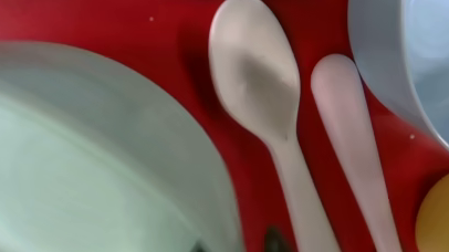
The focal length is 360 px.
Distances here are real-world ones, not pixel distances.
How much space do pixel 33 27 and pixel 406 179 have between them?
0.172 metres

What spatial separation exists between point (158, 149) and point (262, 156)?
0.043m

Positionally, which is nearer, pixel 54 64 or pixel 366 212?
pixel 54 64

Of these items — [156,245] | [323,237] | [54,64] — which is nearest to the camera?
[54,64]

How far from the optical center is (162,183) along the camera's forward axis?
0.139 metres

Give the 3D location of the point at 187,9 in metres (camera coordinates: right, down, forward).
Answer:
(-0.013, -0.043, 0.131)

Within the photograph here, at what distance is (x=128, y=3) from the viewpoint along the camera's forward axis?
0.126 m

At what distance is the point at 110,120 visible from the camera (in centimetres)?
13.1

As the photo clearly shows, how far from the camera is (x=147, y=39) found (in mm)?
130

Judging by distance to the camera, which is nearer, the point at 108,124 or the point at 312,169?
the point at 108,124

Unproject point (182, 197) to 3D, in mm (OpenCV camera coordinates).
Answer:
(-16, 28, 141)

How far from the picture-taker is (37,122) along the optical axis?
0.125 metres

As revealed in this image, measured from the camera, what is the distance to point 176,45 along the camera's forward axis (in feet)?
0.435

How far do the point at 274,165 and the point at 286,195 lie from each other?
1.4 centimetres

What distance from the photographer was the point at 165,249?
5.64 inches

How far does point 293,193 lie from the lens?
0.508 ft

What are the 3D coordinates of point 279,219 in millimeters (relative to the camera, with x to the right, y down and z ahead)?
(24, 41, 159)

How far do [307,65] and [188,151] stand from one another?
0.197ft

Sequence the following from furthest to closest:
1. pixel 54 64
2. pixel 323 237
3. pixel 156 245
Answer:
pixel 323 237 → pixel 156 245 → pixel 54 64

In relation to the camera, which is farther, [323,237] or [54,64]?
[323,237]

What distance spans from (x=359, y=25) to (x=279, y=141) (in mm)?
55

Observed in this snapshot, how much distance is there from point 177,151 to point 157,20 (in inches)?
1.93

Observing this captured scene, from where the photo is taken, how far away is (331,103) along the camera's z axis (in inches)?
5.95
